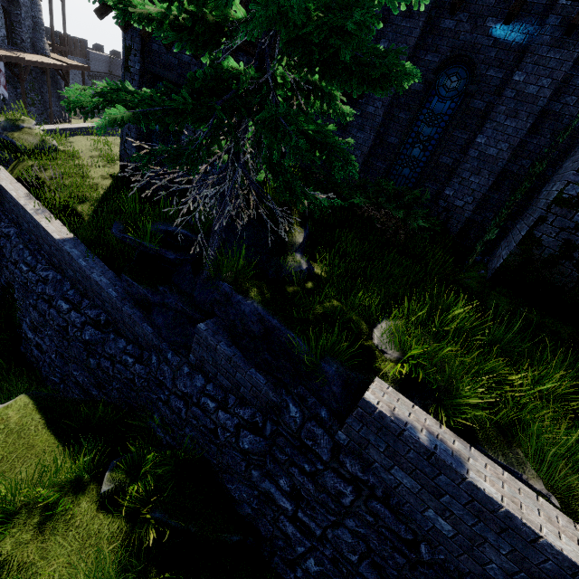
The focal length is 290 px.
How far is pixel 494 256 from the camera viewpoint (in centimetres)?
780

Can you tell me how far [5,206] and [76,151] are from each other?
5173 mm

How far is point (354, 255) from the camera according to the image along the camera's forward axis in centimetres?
721

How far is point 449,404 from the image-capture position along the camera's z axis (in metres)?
4.05

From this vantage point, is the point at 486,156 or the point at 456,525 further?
the point at 486,156

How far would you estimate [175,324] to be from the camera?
640cm

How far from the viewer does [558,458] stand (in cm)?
362

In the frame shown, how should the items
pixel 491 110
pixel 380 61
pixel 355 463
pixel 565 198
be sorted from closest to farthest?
1. pixel 380 61
2. pixel 355 463
3. pixel 565 198
4. pixel 491 110

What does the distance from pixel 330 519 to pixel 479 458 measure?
7.60 ft

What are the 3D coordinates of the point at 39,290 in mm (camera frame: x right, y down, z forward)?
(-7237, 39, 8375)

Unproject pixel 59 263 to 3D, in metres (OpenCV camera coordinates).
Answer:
(-6.74, -0.75, 8.48)

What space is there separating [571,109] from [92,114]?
10.2 meters

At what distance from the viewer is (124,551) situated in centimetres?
405

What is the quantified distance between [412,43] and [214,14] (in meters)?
7.20

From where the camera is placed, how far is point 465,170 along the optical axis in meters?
8.43

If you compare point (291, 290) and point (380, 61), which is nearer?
point (380, 61)

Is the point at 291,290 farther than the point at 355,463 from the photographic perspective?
Yes

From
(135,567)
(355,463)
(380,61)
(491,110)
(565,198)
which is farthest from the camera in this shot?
(491,110)

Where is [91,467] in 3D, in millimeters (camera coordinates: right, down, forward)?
(-3473, 3123, 5086)

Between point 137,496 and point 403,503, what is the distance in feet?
13.9

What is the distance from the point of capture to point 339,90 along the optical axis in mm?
4816

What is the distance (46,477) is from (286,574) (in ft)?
14.3

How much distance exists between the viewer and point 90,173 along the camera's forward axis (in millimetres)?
12477
